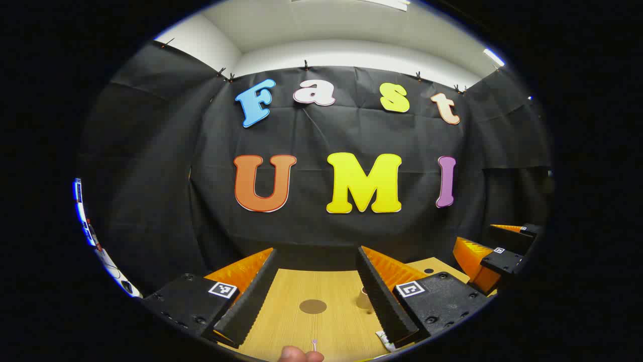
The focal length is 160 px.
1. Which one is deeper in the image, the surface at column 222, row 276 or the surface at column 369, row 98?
the surface at column 369, row 98
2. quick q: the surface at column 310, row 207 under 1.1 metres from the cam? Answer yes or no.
yes
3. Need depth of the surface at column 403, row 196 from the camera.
0.662 metres
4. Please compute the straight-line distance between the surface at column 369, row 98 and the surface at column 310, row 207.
0.673 metres
